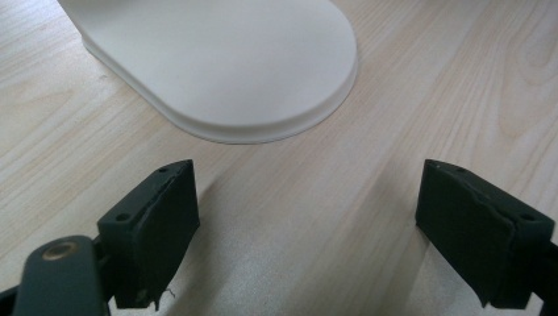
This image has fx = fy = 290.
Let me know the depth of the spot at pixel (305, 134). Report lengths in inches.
4.8

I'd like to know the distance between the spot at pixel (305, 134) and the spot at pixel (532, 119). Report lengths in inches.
4.0

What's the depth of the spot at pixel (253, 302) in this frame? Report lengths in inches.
3.6

